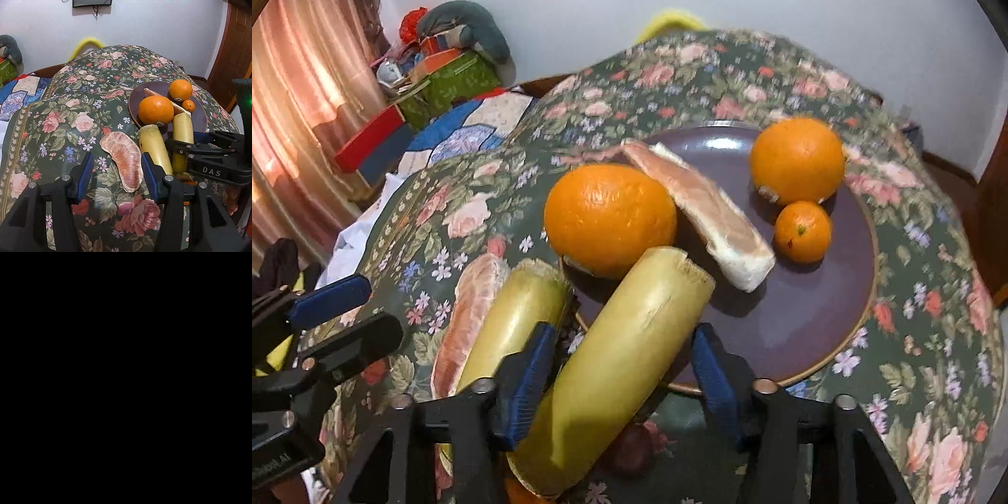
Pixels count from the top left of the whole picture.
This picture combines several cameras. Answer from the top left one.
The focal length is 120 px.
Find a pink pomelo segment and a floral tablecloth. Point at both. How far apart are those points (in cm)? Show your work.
Pink pomelo segment: at (125, 158), depth ~ 16.6 cm
Floral tablecloth: at (55, 124), depth ~ 20.4 cm
Gap across the image ~ 13.8 cm
Depth gap = 20.4 - 16.6 = 3.8 cm
Total distance = sqrt(gap across the image**2 + depth gap**2) = sqrt(13.8**2 + 3.8**2) = 14.3 cm
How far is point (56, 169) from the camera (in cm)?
14.8
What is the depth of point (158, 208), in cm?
12.4
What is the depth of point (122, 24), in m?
0.99
